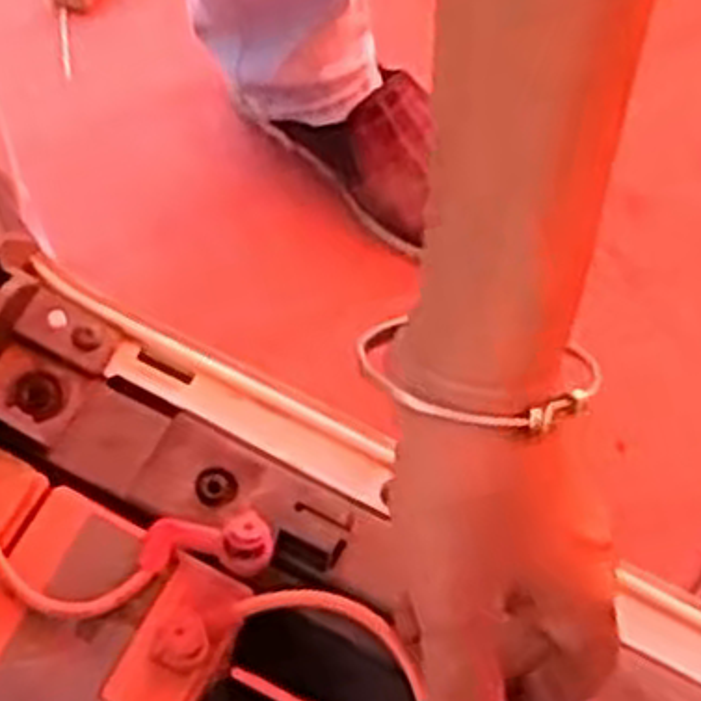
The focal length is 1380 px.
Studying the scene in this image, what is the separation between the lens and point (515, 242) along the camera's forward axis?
0.31 meters

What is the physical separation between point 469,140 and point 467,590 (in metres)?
0.10

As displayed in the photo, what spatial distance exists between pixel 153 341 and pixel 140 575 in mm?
90

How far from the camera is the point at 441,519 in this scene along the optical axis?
33.0cm

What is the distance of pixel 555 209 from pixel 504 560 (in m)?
0.08

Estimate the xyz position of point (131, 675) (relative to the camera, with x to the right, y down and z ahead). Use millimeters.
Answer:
(-67, 100, 414)

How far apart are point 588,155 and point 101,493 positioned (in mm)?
210

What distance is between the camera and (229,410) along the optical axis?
1.547ft

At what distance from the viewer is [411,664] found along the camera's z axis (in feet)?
1.32

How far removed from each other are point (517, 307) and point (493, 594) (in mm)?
71

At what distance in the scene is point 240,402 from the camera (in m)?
0.47

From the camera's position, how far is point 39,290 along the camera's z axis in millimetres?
475

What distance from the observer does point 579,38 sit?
0.30 m

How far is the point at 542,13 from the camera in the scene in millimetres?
298

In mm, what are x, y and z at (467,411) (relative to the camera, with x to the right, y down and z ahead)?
(27, 15, 324)

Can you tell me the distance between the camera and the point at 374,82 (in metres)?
0.92

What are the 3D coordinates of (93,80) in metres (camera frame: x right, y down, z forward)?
(-0.186, -0.193, 1.007)
